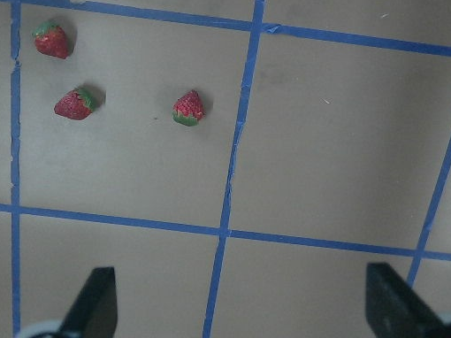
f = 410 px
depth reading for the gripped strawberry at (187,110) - 408 mm
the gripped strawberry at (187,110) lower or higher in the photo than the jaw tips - Higher
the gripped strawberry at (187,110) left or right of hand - Left
